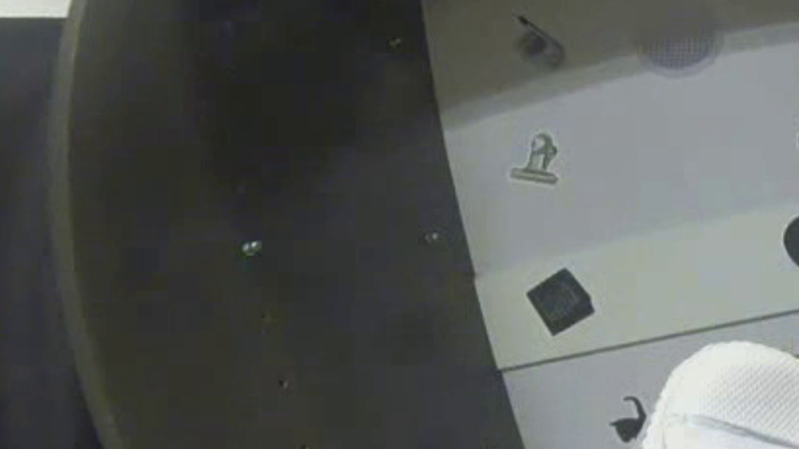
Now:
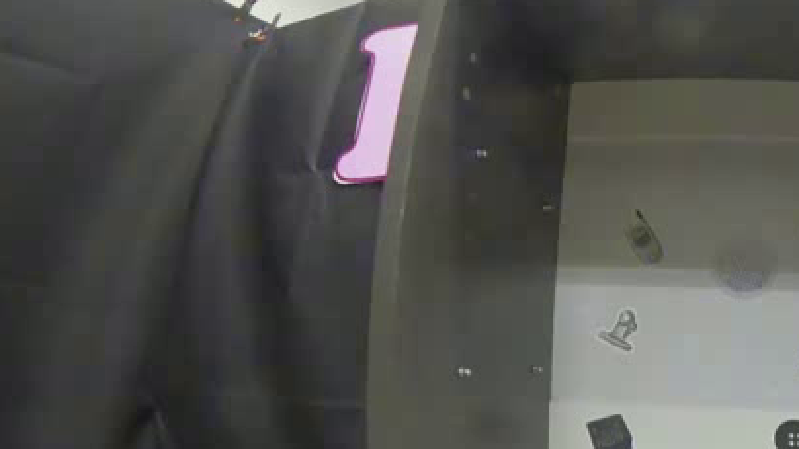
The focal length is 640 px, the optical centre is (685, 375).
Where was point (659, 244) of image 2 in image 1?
[558, 45]
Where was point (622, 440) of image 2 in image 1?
[577, 303]
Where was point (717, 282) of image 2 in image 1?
[647, 65]
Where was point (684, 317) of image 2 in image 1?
[616, 120]
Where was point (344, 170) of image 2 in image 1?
hidden
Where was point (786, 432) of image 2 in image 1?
out of view
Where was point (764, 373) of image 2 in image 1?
[747, 164]
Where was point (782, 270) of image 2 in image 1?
[729, 29]
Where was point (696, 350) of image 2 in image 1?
[643, 157]
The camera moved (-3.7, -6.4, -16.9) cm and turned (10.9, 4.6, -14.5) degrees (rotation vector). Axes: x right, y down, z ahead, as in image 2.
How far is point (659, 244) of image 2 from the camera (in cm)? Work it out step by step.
Match in image 1: (558, 45)
Lens distortion: too large to triangulate
Estimated depth ≈ 58.9 cm
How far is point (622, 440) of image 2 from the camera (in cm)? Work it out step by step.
Match in image 1: (577, 303)
Lens distortion: too large to triangulate
Estimated depth ≈ 57.5 cm
